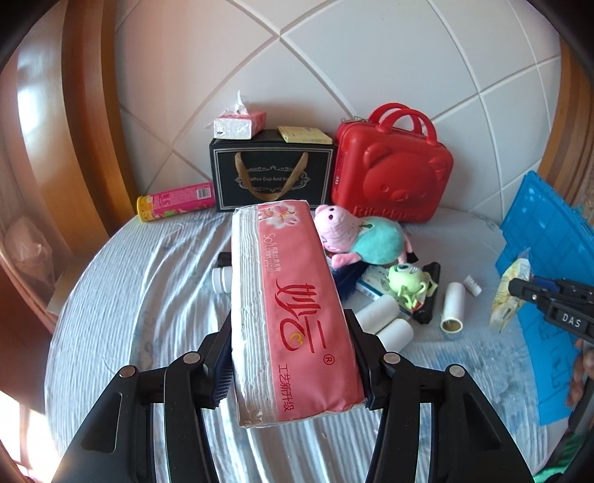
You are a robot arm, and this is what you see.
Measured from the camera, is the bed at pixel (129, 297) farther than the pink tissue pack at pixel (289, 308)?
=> Yes
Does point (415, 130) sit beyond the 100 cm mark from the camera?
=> No
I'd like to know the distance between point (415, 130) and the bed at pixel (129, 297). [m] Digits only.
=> 0.758
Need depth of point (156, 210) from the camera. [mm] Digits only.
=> 487
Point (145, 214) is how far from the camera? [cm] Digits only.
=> 48.0
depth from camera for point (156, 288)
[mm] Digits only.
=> 380
